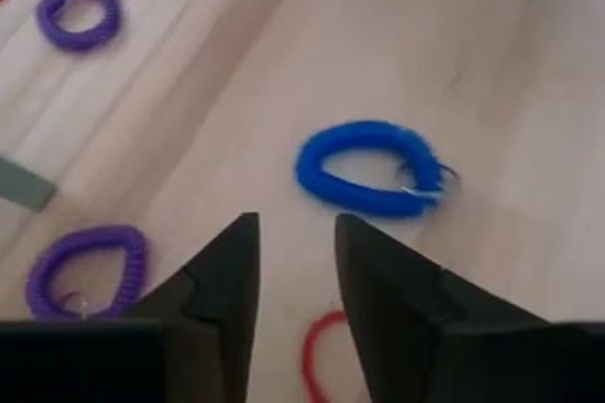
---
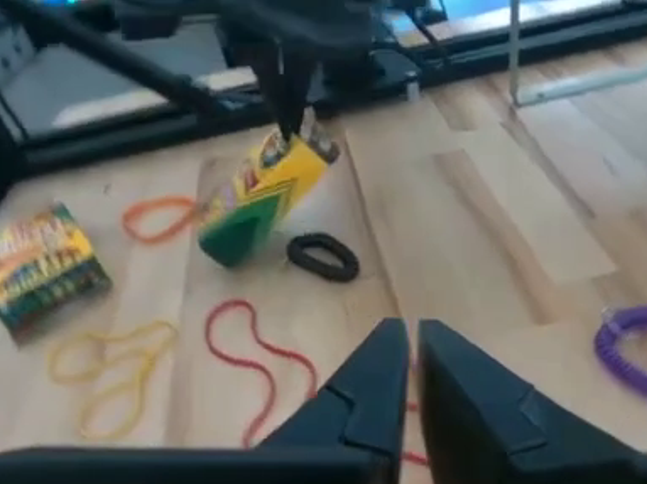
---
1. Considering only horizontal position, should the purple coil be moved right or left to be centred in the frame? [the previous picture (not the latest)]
right
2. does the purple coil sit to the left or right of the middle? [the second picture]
right
